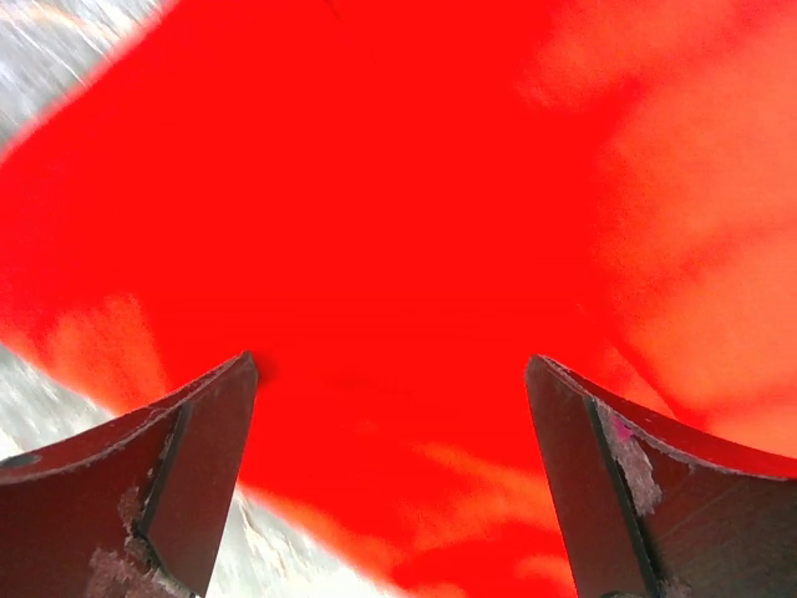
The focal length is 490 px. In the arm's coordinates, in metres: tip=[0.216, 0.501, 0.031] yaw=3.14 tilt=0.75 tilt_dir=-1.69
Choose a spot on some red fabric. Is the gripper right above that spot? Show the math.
Red fabric: pixel (391, 198)
Going straight down, the gripper lands at: (388, 364)
Gap right in the image: about 0.002 m
Gap up in the image: about 0.051 m
Image right, in the arm's axes = (cos(yaw), sin(yaw)) = (cos(3.14), sin(3.14)) = (-1.000, 0.002)
Image up, in the arm's axes = (-sin(yaw), cos(yaw)) = (-0.002, -1.000)
Move = gap right * image right + gap up * image up = 0.002 * (-1.000, 0.002) + 0.051 * (-0.002, -1.000) = (-0.002, -0.051) m
New position = tip + move = (0.216, 0.501) + (-0.002, -0.051) = (0.214, 0.450) m
Length of the move = sqrt((-0.002)^2 + (-0.051)^2) = 0.051 m
Lined up (within 0.02 m)? 0.051 >= 0.02, so no
